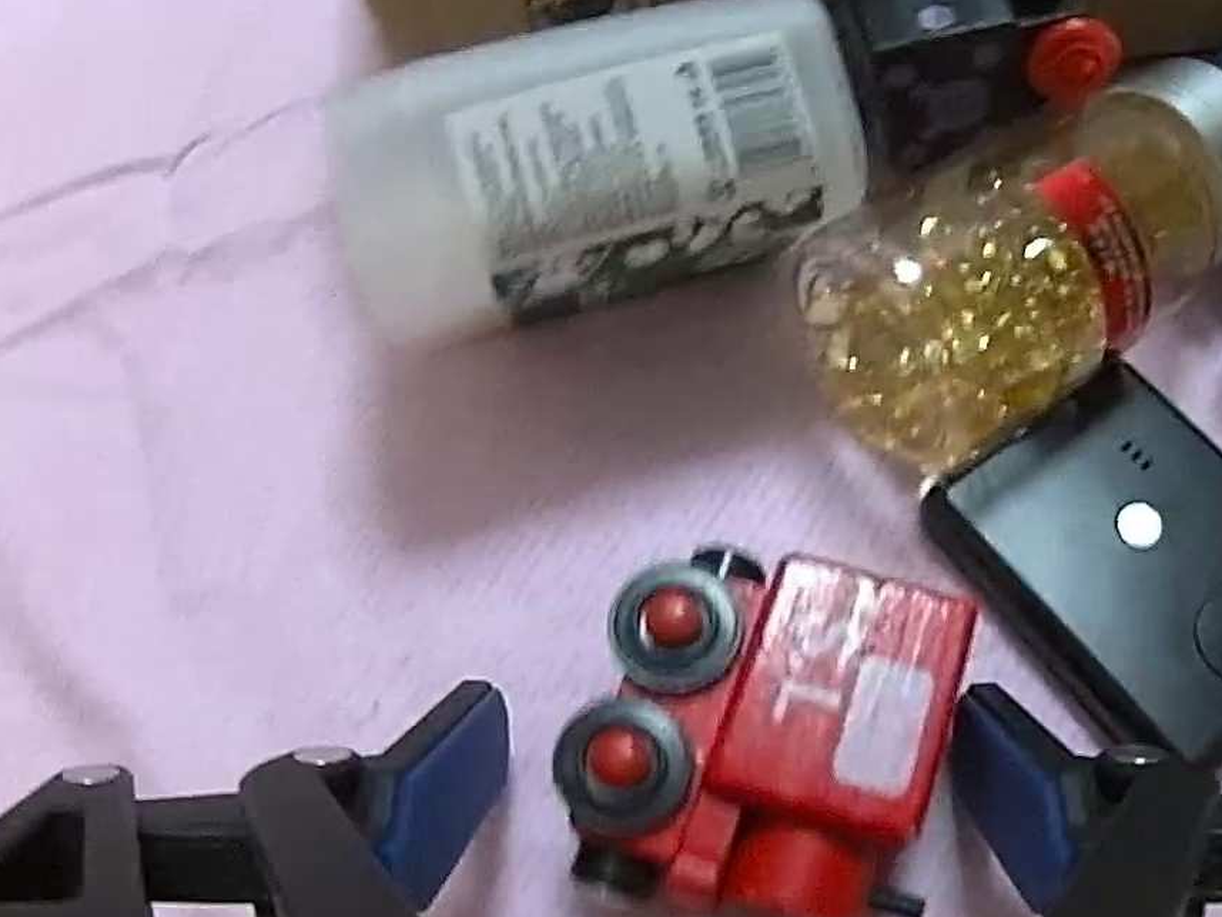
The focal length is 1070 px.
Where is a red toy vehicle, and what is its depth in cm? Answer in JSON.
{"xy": [766, 752], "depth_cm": 13.1}
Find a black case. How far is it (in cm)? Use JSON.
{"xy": [1187, 642], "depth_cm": 15.5}
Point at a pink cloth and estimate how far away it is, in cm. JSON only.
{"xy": [93, 475], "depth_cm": 19.4}
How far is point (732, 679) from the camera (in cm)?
13.9
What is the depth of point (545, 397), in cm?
19.7
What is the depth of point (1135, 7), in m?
0.217
